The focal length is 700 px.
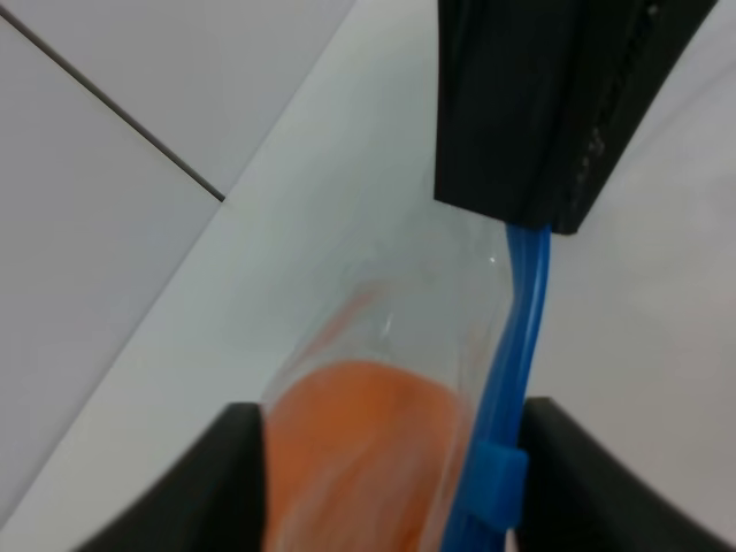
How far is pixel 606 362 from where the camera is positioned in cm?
26.7

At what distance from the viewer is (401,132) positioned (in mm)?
439

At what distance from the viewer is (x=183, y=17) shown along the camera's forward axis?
1.511 ft

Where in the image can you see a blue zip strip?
[522, 312]

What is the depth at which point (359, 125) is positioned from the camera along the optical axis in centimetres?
47.4

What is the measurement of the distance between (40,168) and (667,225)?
0.352 meters

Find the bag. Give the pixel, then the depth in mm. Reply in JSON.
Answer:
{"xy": [401, 334], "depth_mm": 349}

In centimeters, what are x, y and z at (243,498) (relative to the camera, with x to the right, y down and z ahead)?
(-1.9, 3.2, 10.4)

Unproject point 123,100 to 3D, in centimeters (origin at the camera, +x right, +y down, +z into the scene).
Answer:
(-16.0, -11.5, 44.8)

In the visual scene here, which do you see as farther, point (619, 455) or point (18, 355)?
point (18, 355)

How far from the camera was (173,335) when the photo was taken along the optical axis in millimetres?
468

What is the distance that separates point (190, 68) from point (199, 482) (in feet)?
1.415

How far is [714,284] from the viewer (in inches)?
10.17

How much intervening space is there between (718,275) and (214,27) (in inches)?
14.38

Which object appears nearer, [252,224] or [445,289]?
[445,289]

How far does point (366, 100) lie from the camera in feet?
1.600

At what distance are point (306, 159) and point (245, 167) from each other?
0.068m

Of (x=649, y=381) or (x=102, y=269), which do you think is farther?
(x=102, y=269)

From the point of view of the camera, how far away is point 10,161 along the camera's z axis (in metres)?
0.411
